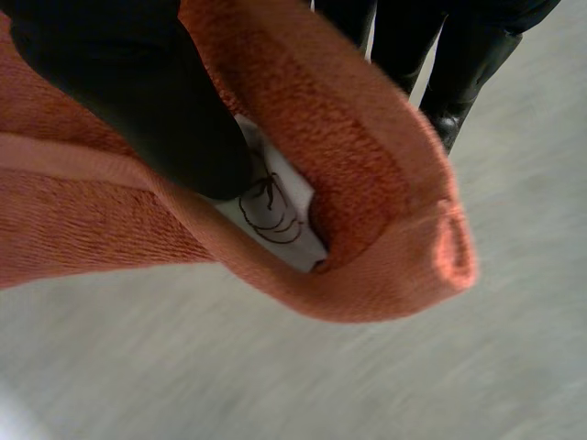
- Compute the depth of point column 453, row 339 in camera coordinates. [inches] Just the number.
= 28.4
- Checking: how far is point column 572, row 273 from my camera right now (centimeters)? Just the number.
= 76.6
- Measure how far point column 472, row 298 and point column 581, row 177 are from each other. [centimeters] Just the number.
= 34.5
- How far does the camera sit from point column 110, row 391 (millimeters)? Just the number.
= 577
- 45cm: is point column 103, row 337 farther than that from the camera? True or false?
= True.
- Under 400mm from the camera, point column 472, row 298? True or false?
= False.
